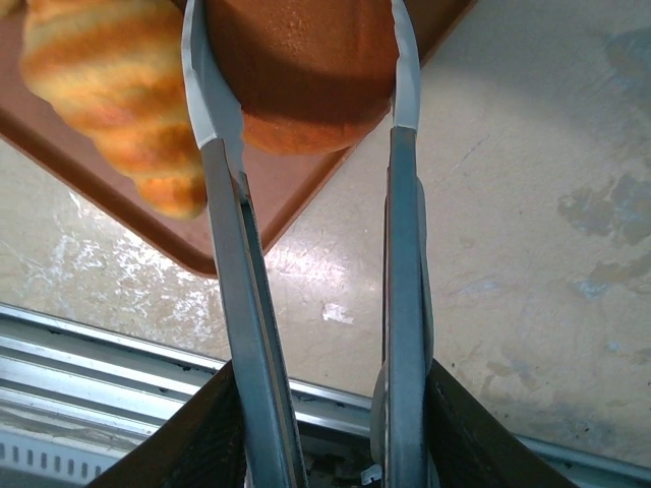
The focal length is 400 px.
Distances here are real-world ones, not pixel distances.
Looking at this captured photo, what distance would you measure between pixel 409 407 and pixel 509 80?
0.198 m

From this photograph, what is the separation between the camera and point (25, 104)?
0.223 metres

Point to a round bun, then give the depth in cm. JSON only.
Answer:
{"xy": [300, 71], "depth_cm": 14.0}

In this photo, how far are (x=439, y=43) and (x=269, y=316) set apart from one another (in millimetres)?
176

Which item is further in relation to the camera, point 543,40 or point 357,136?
point 543,40

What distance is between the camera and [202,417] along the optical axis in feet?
0.215

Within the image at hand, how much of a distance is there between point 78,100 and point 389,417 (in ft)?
0.608

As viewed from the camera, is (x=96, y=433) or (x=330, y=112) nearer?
(x=330, y=112)

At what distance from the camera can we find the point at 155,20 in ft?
0.578

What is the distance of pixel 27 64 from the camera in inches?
6.86

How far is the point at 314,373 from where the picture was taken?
0.280 meters

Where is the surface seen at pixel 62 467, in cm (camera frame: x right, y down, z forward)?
(-21.5, 18.4, 32.2)

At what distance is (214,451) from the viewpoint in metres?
0.069

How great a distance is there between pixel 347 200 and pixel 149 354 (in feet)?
0.587

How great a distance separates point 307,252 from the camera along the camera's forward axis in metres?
0.249

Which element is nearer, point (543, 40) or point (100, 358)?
point (543, 40)

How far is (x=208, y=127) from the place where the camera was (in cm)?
10.9

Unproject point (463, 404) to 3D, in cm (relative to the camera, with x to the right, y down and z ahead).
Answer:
(2.4, 2.8, 6.8)
